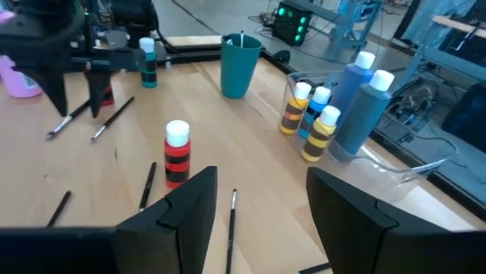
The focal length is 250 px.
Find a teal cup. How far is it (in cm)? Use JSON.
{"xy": [240, 56], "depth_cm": 49.2}
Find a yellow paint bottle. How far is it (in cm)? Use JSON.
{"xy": [323, 129], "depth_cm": 39.2}
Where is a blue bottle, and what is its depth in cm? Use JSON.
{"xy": [320, 100], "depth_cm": 43.6}
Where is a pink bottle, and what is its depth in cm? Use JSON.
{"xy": [23, 87], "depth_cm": 43.1}
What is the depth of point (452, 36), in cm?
242.8
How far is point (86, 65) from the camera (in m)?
0.322
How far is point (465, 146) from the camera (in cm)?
217.2
